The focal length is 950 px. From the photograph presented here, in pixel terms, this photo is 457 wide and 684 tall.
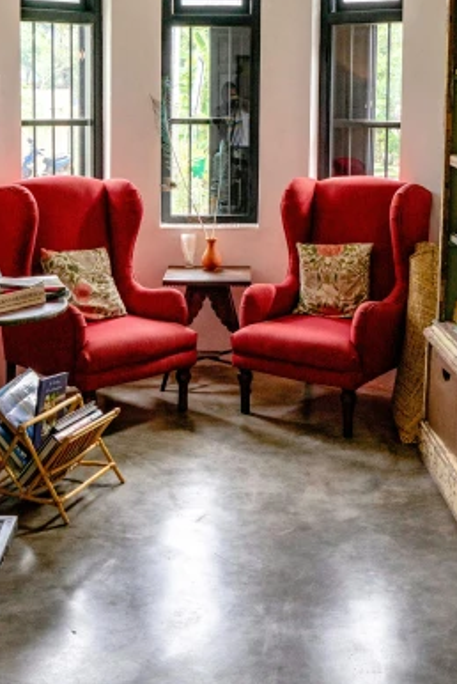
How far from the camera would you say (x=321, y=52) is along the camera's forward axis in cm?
570

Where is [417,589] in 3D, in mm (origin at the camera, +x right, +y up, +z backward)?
(637, -826, -3364)

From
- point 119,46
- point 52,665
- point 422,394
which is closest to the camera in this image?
point 52,665

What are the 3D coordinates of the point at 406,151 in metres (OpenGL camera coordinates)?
(1.00, 1.07, -5.26)

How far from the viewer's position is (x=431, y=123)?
5096mm

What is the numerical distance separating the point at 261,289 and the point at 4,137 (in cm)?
169

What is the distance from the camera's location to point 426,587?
3.37 metres

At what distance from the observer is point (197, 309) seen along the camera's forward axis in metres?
5.52

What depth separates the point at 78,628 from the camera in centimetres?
309

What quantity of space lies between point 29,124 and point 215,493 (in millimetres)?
2611

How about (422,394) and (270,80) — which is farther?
(270,80)

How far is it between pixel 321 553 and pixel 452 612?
22.2 inches

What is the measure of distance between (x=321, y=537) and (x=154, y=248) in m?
2.72

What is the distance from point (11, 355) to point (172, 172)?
1.80 metres

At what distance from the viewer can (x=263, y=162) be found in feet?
19.2

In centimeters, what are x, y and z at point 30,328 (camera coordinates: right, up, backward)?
(-97, 7, -469)

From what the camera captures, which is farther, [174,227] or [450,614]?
[174,227]

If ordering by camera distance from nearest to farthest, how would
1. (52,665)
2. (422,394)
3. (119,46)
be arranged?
(52,665) → (422,394) → (119,46)

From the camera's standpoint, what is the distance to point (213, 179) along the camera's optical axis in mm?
5996

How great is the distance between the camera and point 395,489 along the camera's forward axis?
4.23 m

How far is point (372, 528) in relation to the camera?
12.6ft

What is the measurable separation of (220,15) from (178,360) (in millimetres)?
2289

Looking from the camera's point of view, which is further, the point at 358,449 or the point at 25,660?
the point at 358,449
